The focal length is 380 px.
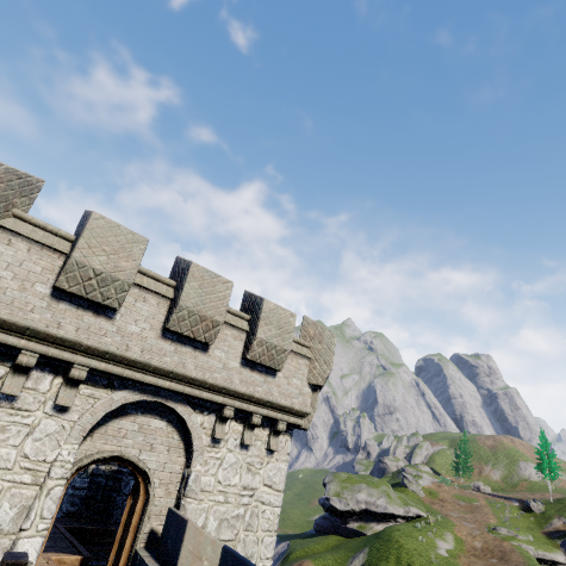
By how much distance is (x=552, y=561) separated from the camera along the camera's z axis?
141ft

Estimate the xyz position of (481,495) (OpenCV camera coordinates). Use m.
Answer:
(32.55, 34.76, 62.92)

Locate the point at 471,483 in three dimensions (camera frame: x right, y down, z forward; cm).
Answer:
(3351, 3571, 6843)

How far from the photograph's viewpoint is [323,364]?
1264 centimetres

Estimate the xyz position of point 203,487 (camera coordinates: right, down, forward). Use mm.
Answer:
(-2054, 5280, 9941)

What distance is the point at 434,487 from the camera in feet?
204

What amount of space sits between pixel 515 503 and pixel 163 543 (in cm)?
7025

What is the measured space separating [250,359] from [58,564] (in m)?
7.28

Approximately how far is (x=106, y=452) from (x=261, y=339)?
459cm

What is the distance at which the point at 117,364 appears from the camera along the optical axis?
872 centimetres

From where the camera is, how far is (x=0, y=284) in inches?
293

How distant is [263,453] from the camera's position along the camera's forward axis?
37.4 ft

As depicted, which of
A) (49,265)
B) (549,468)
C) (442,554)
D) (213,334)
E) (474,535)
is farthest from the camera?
(549,468)

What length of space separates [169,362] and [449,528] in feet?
165

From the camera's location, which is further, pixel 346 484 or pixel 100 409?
pixel 346 484

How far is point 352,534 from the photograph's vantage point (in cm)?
4989

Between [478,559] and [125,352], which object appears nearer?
[125,352]

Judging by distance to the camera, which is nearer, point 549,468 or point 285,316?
point 285,316

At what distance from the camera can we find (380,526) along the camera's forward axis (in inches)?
1935

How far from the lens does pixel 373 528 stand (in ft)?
160

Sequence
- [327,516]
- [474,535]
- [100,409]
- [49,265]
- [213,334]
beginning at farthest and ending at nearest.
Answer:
1. [327,516]
2. [474,535]
3. [213,334]
4. [100,409]
5. [49,265]

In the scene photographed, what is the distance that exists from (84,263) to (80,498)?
11422mm

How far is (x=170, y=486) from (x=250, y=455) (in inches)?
92.3
